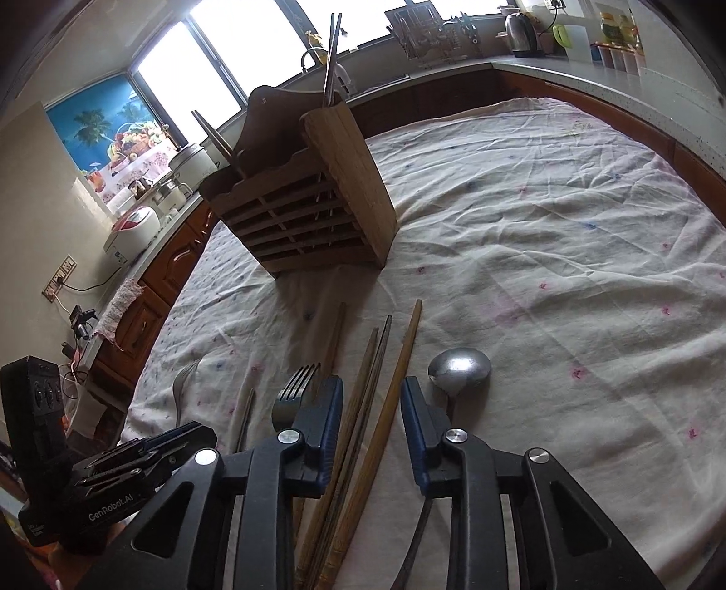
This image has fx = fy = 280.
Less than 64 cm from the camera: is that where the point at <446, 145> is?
Yes.
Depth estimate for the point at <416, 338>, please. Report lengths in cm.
About 17.8 cm.
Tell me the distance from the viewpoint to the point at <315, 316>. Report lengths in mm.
About 232 mm.
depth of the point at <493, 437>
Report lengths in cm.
About 12.0 cm.
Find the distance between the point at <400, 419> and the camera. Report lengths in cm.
About 14.9 cm.
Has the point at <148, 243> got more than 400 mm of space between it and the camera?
Yes.
